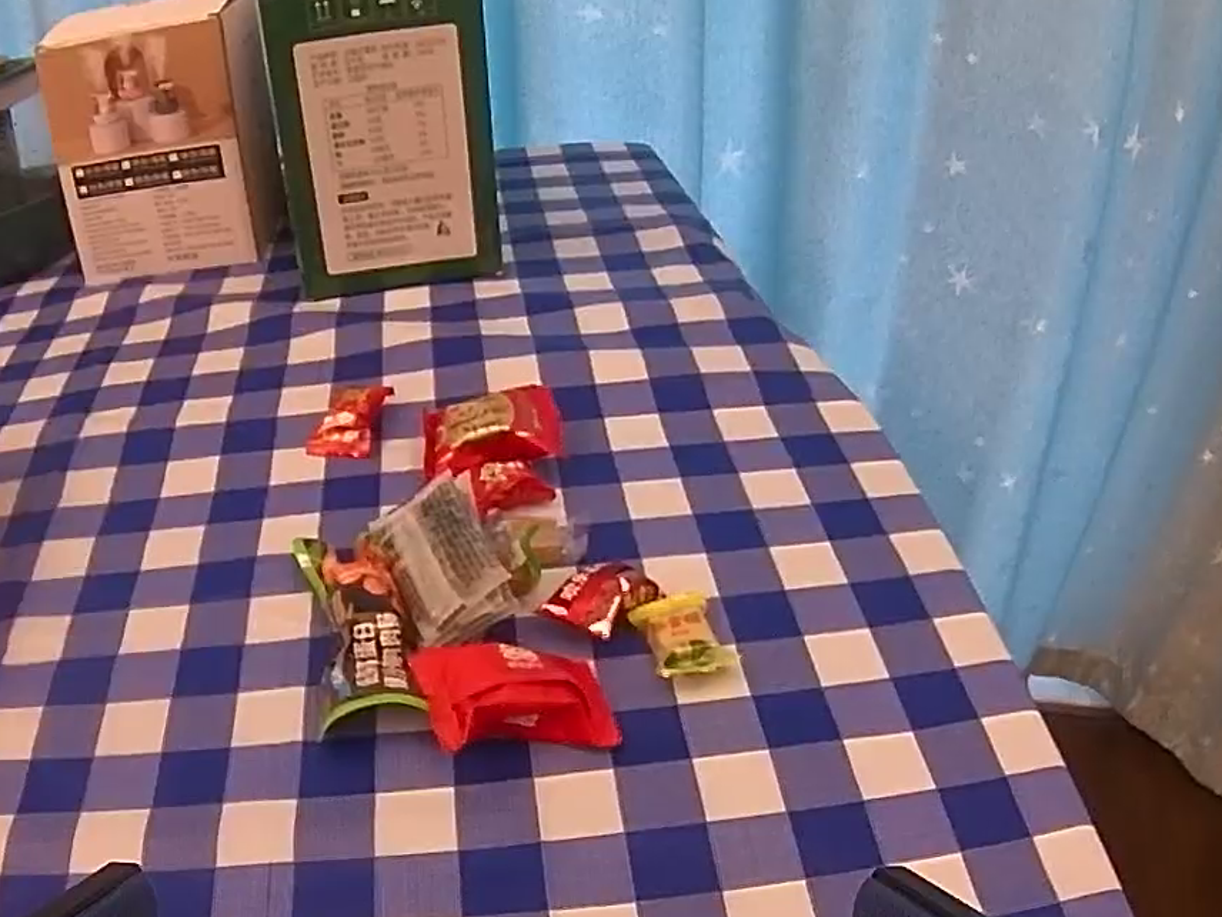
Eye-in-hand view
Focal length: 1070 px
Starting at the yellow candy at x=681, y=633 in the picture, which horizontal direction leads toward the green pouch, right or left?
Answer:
left
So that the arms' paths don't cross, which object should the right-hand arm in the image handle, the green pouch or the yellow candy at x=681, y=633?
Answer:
the yellow candy
